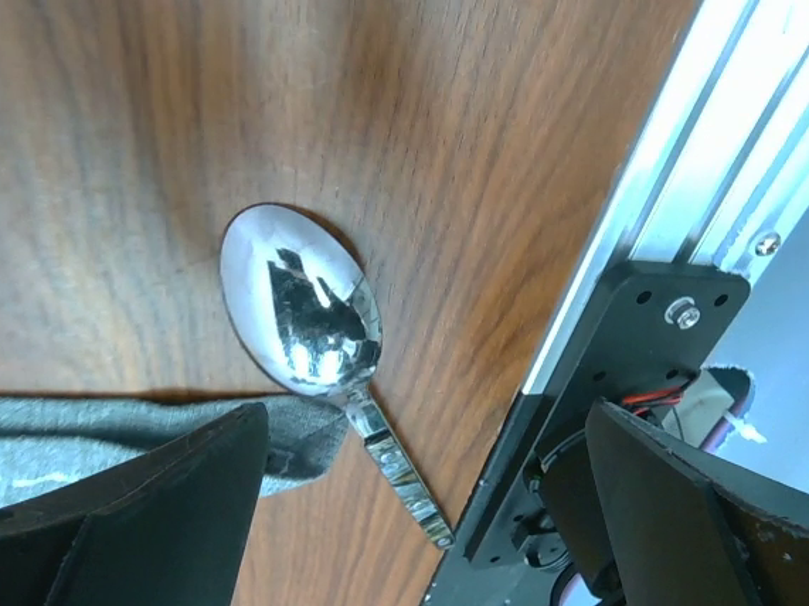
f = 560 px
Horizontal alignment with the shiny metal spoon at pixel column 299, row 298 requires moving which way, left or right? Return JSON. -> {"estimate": "left"}
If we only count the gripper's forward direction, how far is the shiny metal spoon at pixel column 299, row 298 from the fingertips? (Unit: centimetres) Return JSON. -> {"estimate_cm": 3}
